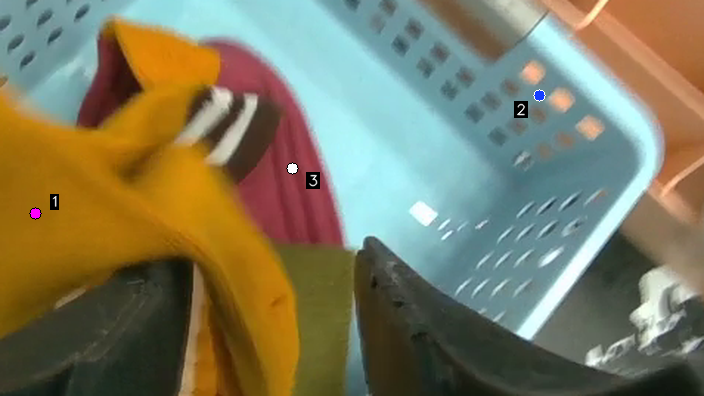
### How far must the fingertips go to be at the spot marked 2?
approximately 5.7 in

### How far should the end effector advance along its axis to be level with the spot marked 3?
approximately 3.7 in

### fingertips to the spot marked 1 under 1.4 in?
no

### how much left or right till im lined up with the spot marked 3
right: 0.3 in

